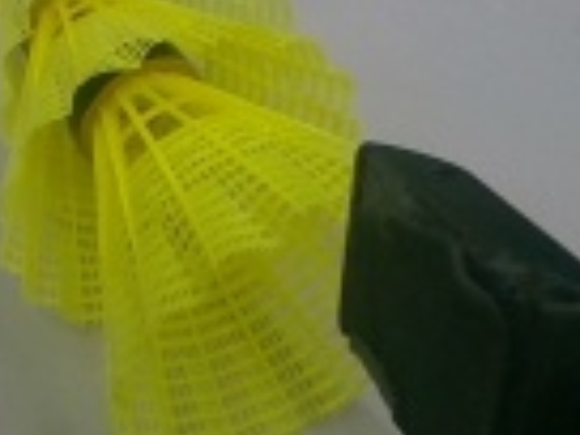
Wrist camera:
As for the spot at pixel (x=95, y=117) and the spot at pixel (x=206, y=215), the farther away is the spot at pixel (x=95, y=117).
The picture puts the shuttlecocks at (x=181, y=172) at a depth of 14.2 centimetres.
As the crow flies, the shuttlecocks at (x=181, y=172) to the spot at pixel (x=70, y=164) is 2.9 centimetres.
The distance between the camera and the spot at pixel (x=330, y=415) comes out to 17.6 centimetres.
